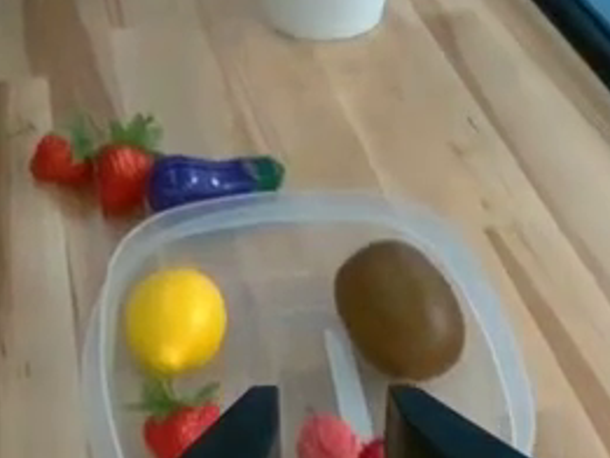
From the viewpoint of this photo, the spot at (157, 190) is 39.4 cm away.
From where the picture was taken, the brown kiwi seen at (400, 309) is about 32.4 cm away.
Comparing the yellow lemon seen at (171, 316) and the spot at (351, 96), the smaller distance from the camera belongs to the yellow lemon seen at (171, 316).
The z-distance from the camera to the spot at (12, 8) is 54.1 cm.
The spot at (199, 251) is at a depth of 39.6 cm.
